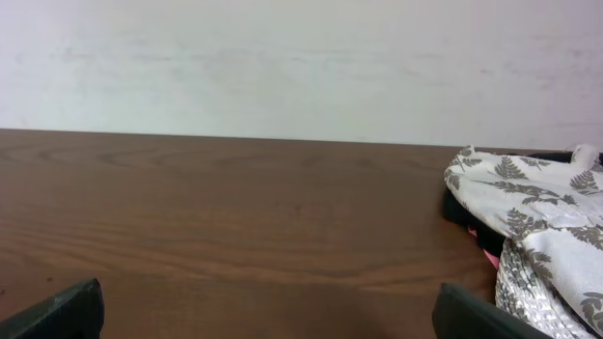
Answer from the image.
Looking down from my wrist, is the patterned cloth at (535, 197) off to my left? (Y/N)
N

What distance along the pointing axis separates the jaws from the patterned cloth at (535, 197) in inches? Digits only.
8.1

